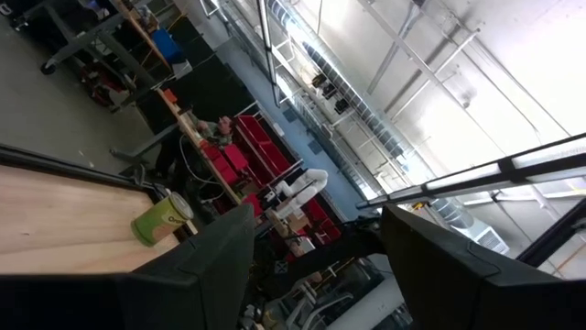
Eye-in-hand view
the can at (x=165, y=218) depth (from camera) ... 23 inches
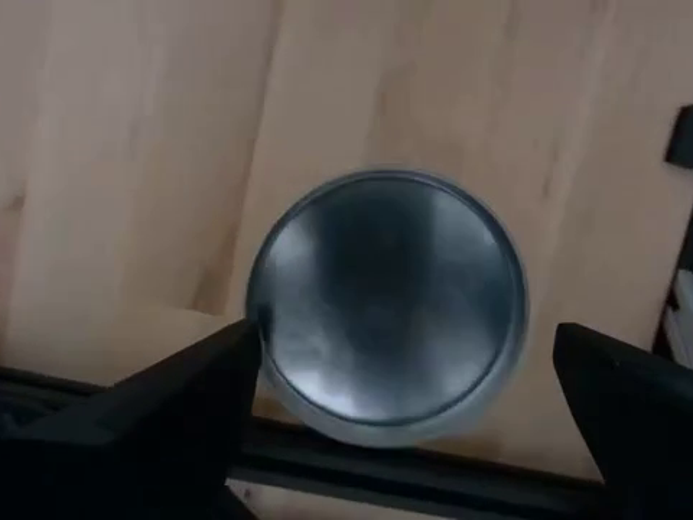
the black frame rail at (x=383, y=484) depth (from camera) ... 8 inches
